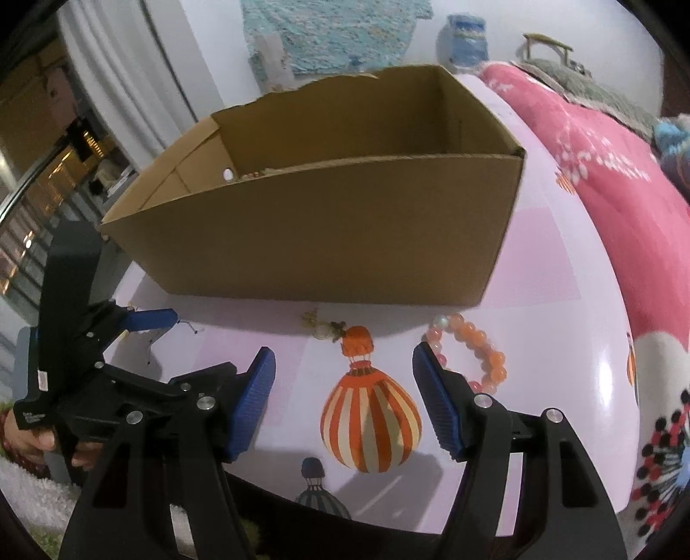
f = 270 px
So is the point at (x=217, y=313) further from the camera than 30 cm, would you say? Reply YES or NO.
NO.

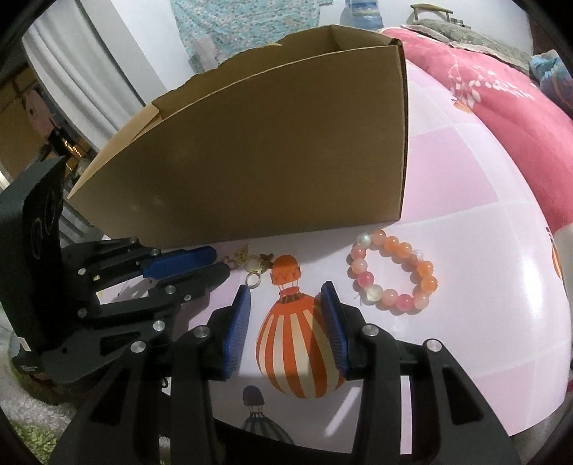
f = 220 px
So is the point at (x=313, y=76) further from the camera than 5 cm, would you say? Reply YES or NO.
YES.

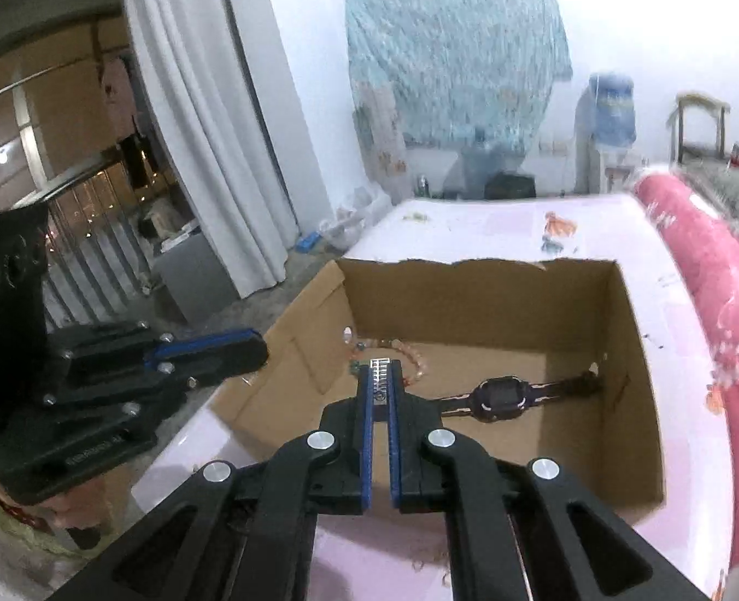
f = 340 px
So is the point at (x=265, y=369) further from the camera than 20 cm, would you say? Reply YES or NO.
YES.

